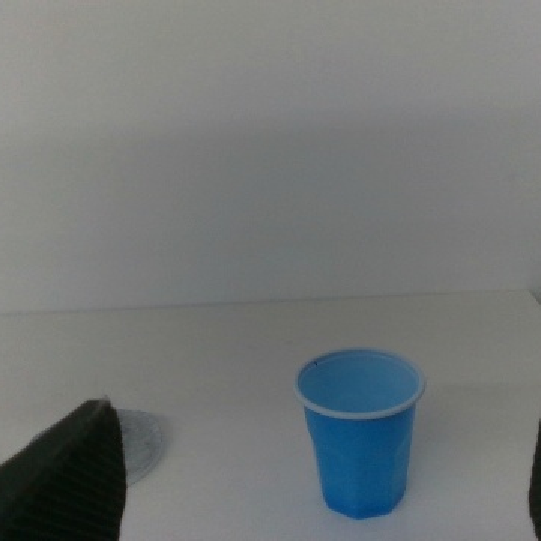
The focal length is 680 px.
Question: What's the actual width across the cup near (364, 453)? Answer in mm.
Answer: 57 millimeters

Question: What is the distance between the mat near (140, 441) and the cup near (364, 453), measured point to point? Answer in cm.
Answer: 16.8 centimeters

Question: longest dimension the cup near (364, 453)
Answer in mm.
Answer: 92 millimeters

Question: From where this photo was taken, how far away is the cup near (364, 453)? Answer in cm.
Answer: 35.8 centimeters

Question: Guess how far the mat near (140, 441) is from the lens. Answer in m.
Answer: 0.452 meters

